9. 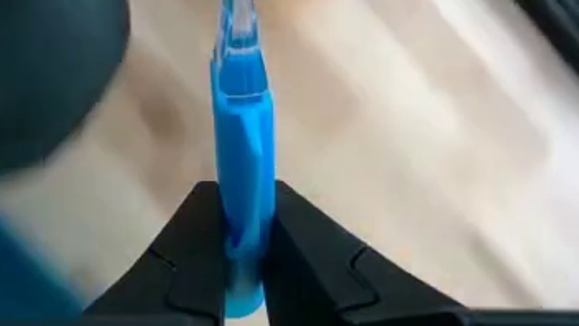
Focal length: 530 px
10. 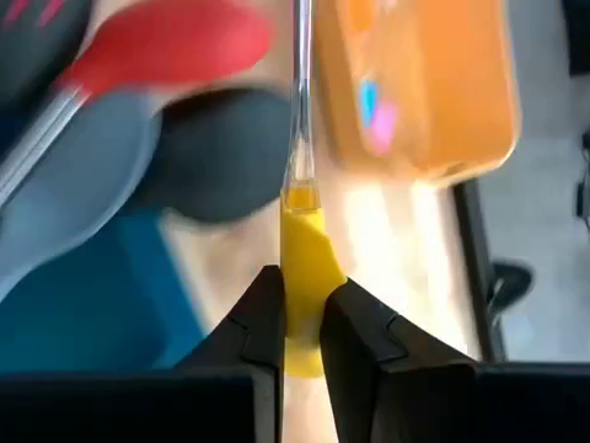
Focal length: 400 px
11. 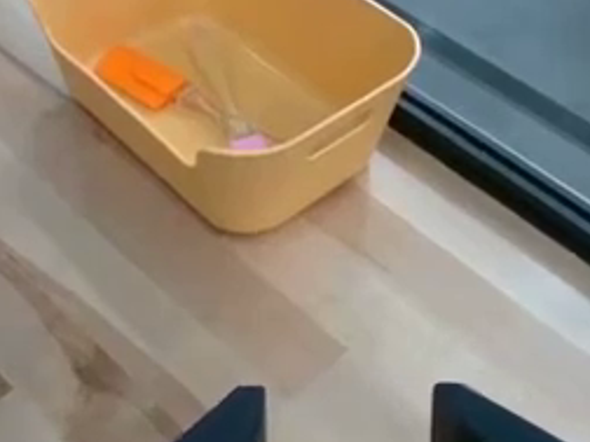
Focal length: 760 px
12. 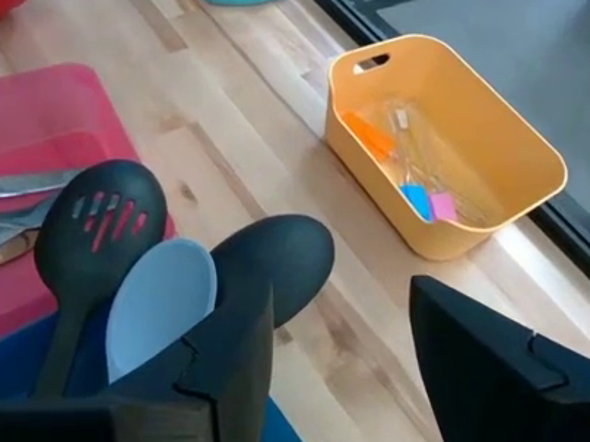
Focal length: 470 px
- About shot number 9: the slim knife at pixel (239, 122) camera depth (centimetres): 8.4
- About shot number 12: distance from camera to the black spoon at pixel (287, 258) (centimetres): 30.3
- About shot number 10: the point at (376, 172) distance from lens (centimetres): 30.6
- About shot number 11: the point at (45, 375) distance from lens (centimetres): 35.9
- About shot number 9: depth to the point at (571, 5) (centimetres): 38.6
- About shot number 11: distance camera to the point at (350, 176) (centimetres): 44.1
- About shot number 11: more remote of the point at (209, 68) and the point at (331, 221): point at (209, 68)
